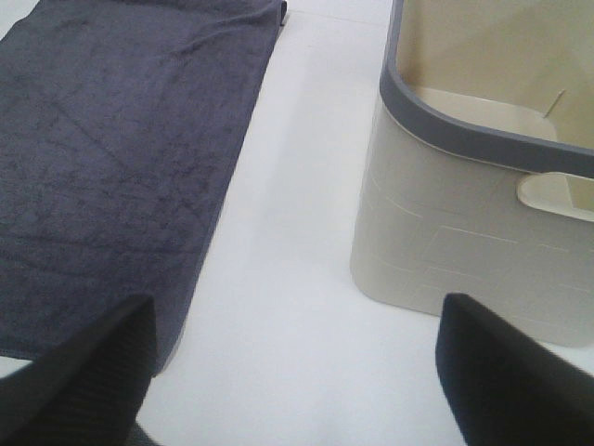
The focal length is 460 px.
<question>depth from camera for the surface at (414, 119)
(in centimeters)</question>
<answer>The surface at (414, 119) sits about 23.7 centimeters away.</answer>
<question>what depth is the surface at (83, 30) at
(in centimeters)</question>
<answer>Looks like 59.8 centimeters.</answer>
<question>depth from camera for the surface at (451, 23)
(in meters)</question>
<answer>Its depth is about 0.526 meters.</answer>
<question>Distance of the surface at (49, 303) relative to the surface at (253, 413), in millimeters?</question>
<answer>I'd say 183 millimeters.</answer>
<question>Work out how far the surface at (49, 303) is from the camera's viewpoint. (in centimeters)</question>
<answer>About 37.1 centimeters.</answer>
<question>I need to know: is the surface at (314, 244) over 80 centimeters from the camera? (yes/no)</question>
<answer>No</answer>
